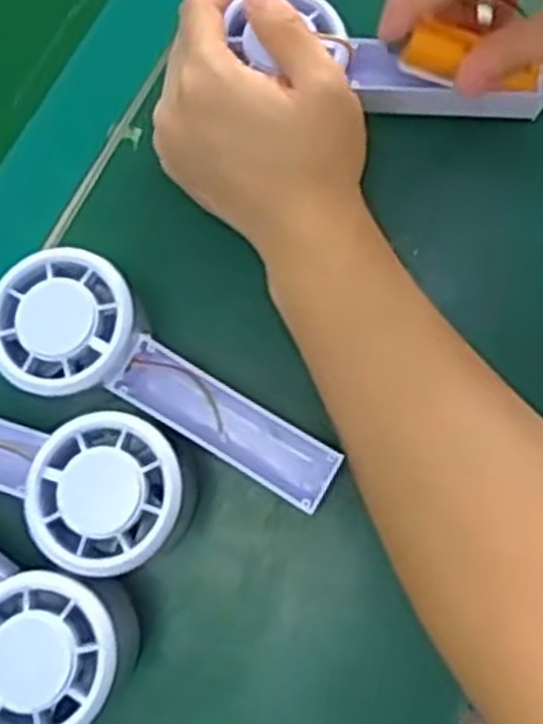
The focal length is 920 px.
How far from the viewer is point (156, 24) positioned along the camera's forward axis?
17.86 inches

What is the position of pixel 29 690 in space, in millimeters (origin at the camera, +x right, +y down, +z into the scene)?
(-85, 111, 351)

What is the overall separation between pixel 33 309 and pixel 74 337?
0.02m

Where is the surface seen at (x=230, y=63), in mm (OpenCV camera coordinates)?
(-17, -118, 348)

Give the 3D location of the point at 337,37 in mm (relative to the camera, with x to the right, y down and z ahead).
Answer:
(28, -139, 372)

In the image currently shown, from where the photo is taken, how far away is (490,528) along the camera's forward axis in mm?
331

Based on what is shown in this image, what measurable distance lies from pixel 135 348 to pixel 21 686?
0.414ft

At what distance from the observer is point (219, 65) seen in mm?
346

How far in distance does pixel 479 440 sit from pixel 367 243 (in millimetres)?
90

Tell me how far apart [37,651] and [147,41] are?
0.28m

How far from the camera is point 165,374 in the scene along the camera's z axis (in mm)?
390

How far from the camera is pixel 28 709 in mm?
349

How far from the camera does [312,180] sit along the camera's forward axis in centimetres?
36.1

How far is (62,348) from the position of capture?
36.4 cm

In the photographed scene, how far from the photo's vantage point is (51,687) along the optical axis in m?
0.35

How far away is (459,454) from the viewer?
1.109 feet
